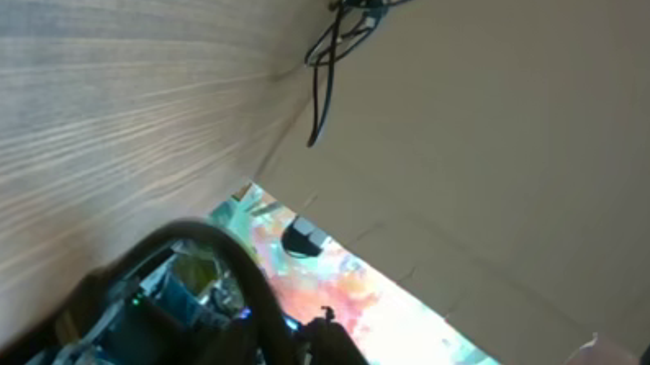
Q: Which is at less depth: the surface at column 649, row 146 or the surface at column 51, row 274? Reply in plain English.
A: It's the surface at column 51, row 274.
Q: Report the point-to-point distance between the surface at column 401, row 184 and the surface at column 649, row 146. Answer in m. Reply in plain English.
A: It comes to 0.386 metres.
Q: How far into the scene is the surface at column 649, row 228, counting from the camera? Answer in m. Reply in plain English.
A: Around 0.887 metres.
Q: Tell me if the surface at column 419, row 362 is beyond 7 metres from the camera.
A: No
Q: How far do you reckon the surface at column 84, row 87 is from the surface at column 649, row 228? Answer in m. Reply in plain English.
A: Somewhere around 0.918 metres.
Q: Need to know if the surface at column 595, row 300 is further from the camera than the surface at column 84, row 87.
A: Yes
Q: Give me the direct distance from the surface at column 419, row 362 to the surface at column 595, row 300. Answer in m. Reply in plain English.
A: Looks like 1.866 metres.
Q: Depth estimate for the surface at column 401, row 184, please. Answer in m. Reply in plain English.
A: That's 0.939 metres.
